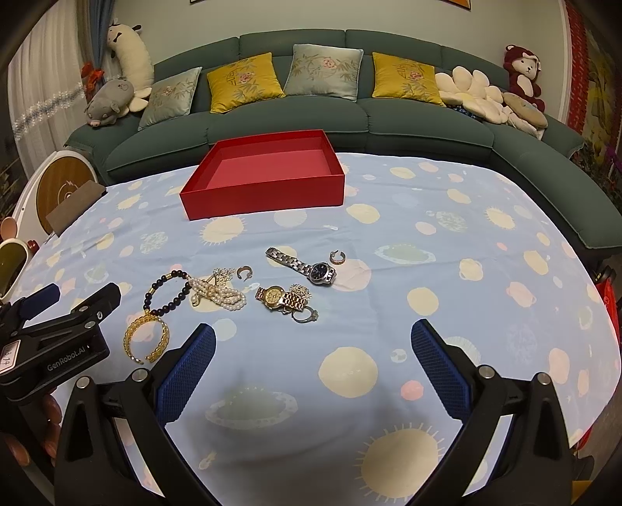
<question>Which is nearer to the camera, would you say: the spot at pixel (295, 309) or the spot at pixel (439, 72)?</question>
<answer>The spot at pixel (295, 309)</answer>
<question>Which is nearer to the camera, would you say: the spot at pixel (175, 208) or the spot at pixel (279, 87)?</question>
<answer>The spot at pixel (175, 208)</answer>
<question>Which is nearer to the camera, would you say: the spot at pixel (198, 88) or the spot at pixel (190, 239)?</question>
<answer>The spot at pixel (190, 239)</answer>
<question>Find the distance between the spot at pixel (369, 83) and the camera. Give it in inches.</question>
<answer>Approximately 44.1 in</answer>
